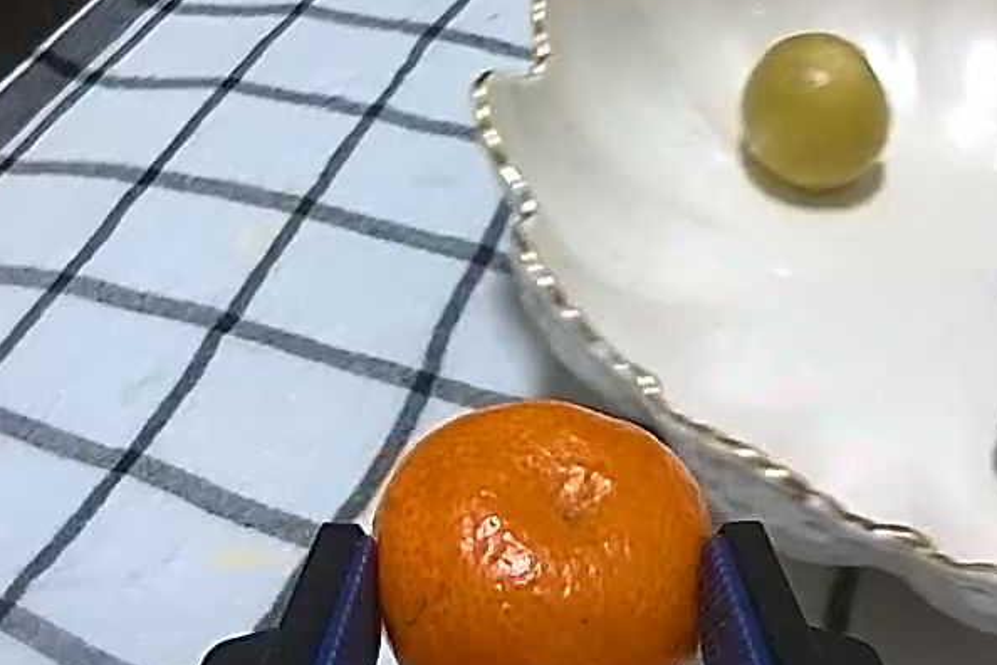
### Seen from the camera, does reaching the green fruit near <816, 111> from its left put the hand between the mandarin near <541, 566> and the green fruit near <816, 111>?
Yes

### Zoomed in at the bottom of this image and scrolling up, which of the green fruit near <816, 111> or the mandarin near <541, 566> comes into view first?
The mandarin

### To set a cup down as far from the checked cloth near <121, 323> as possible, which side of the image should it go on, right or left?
Right

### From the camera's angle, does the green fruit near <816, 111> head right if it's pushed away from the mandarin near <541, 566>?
Yes

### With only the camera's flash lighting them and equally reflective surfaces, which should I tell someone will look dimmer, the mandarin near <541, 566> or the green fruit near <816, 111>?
The green fruit

